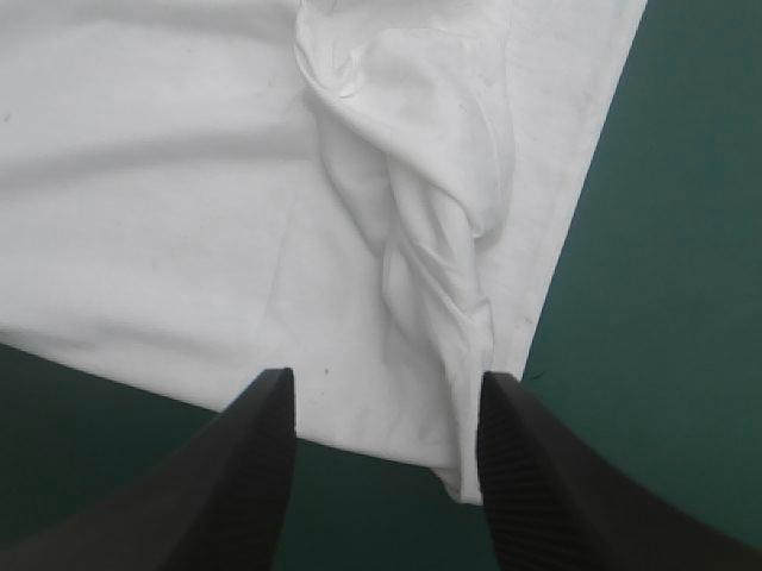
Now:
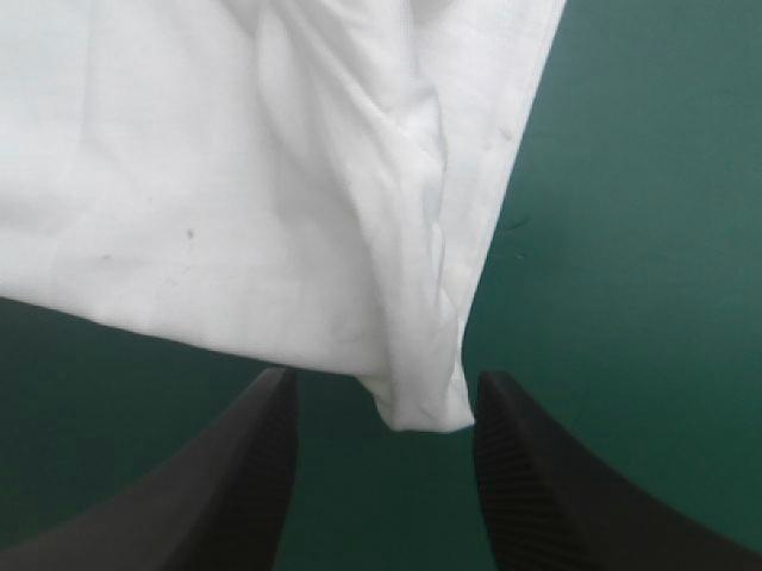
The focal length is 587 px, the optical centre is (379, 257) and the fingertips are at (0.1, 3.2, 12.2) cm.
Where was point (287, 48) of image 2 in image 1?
[406, 272]
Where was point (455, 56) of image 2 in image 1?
[496, 272]
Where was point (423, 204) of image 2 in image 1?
[482, 361]
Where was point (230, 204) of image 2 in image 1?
[357, 351]
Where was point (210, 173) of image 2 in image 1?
[343, 334]
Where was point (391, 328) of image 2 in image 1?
[462, 435]
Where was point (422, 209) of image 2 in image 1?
[481, 365]
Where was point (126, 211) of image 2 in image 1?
[292, 352]
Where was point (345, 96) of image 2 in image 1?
[441, 302]
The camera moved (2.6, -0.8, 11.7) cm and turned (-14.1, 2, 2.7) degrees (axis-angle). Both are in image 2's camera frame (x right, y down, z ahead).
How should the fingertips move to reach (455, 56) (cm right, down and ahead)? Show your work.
Match in image 1: (496, 272)
Lens distortion: small
With the camera's turn undone = (496, 272) rotated by (14.1, -2, -2.7) degrees = (475, 121)
Shift in y = 121 - 56 = 65 px
Pixels from centre = 121 - 257 = -136 px
Depth = (focal length * move down - pixels from centre * move ahead) / shift = (587 * (-0.8) - (-136) * 11.7) / 65 = (-469.6 - (-1591.2)) / 65 = 1121.6 / 65 = 17.3 cm
Right of the camera = (x - centre x) * depth / focal length = (455 - 379) * 17.3 / 587 = 2.2 cm
Down from the camera = (y - centre y) * depth / focal length = (56 - 257) * 17.3 / 587 = -5.9 cm
From the fingertips = (right, down, depth) - fingertips = (2.2, -5.9, 17.3) - (0.1, 3.2, 12.2) = (2.1, -9.1, 5.1) cm
Would the fingertips close on that exact spot? no
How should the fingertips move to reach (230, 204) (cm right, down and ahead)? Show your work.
Match in image 1: (357, 351)
Lens distortion: small
With the camera's turn undone = (357, 351) rotated by (14.1, -2, -2.7) degrees = (338, 207)
Shift in x = 338 - 230 = 108 px
Pixels from centre = 338 - 379 = -41 px
Depth = (focal length * move right - pixels from centre * move ahead) / shift = (587 * 2.6 - (-41) * 11.7) / 108 = (1526.2 - (-479.7)) / 108 = 2005.9 / 108 = 18.6 cm
Right of the camera = (x - centre x) * depth / focal length = (230 - 379) * 18.6 / 587 = -4.7 cm
Down from the camera = (y - centre y) * depth / focal length = (204 - 257) * 18.6 / 587 = -1.7 cm
From the fingertips = (right, down, depth) - fingertips = (-4.7, -1.7, 18.6) - (0.1, 3.2, 12.2) = (-4.8, -4.9, 6.4) cm
Would the fingertips close on that exact spot? no
